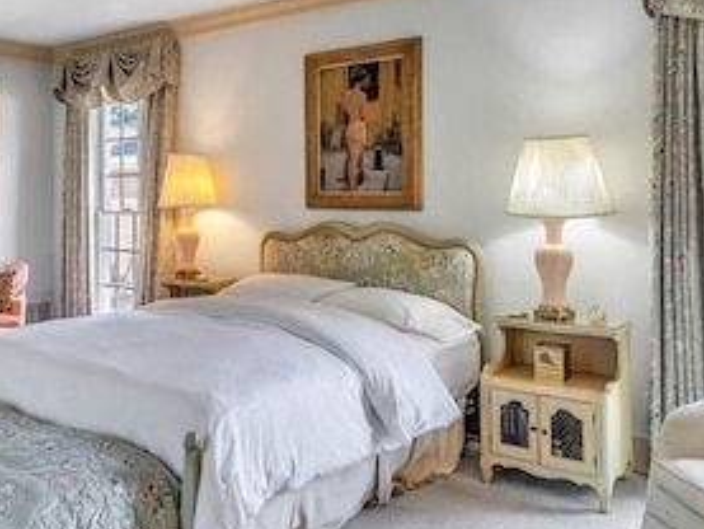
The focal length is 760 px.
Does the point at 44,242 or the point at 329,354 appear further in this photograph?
the point at 44,242

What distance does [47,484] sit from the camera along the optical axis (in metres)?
2.07

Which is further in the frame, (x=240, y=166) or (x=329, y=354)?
(x=240, y=166)

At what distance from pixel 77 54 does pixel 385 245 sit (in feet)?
10.3

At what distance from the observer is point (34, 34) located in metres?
5.45

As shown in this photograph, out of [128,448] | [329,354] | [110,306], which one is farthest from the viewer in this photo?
[110,306]

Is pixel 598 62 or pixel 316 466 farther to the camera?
pixel 598 62

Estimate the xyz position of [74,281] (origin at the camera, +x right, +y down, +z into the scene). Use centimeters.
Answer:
(-224, 14, 588)

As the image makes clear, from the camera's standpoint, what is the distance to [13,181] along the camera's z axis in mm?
5851

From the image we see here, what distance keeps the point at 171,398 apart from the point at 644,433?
7.86 ft

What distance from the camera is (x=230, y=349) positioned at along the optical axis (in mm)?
2965

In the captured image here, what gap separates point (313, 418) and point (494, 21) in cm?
240

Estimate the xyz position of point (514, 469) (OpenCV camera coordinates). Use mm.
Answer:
(717, 940, 3914)

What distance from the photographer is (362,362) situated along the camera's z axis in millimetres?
3221

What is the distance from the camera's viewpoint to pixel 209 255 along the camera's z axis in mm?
5291

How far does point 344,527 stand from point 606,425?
46.4 inches

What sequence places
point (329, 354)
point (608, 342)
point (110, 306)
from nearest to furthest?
point (329, 354)
point (608, 342)
point (110, 306)

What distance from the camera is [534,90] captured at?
4057 mm

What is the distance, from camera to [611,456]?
3.56m

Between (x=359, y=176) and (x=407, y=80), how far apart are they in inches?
24.7

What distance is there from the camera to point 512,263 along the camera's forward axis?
4.18 metres

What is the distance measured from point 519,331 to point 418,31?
1716mm

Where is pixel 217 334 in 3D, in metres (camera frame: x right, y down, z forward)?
(-0.57, 0.29, 3.17)
